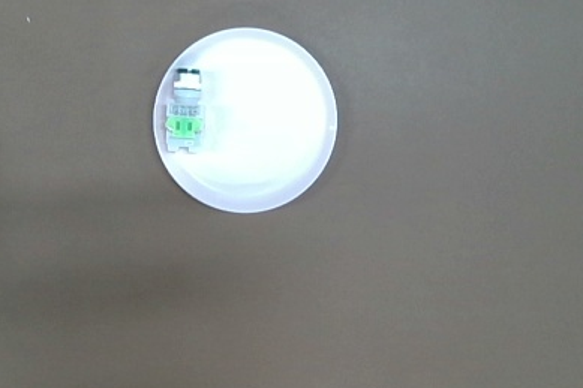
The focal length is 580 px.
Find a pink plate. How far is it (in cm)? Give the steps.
Location: (270, 117)
Edges: (245, 27), (245, 213)
Size in pixels = 213 - 27 = 186 px
Actual size ≈ 18.6 cm
Depth = focal length * actual size / size in pixels = 580 * 18.6 / 186 = 58.0 cm
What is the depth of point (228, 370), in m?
0.635
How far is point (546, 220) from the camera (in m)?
0.606
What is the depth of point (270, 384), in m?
0.636
